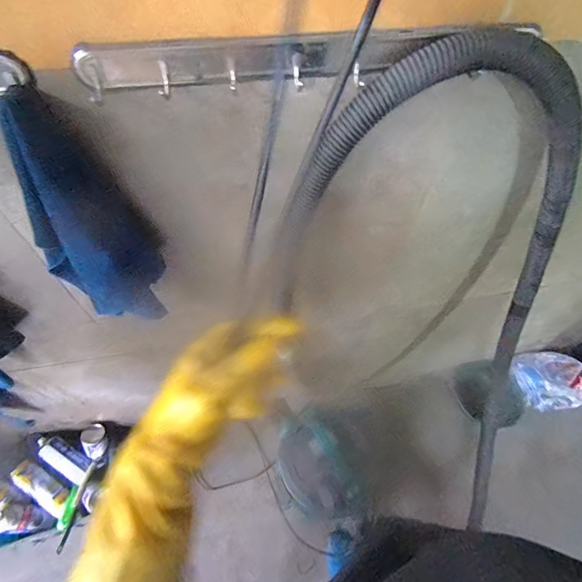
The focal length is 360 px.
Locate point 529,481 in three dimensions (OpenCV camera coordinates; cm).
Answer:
(87.6, 69.6, 133.9)

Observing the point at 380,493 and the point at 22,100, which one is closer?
the point at 22,100

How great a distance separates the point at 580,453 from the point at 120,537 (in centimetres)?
160.0

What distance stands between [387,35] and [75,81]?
0.318 metres

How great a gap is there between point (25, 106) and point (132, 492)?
1.160 ft

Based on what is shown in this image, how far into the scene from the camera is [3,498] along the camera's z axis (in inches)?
41.13

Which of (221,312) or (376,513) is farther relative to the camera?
(376,513)

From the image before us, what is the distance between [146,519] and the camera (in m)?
0.263

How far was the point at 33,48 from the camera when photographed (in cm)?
31.7

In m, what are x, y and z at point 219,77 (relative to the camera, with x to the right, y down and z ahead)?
(-0.074, -0.221, 0.360)

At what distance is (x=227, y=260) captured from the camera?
1.904 feet

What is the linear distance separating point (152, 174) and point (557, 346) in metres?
1.484

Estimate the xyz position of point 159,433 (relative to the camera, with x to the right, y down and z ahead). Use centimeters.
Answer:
(-10.3, 11.1, 28.4)

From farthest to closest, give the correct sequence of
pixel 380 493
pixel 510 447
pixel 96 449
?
pixel 510 447
pixel 96 449
pixel 380 493

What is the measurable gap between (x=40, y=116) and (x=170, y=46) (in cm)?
14.5

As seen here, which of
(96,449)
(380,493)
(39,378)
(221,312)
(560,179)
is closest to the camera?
(560,179)

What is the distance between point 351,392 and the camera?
3.411 ft

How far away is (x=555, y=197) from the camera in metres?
0.543

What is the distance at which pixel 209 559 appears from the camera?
1.136 meters

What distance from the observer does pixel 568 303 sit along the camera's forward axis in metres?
1.304

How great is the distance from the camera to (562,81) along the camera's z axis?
1.274 feet

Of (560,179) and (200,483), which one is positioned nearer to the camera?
(560,179)

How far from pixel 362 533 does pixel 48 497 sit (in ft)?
3.007
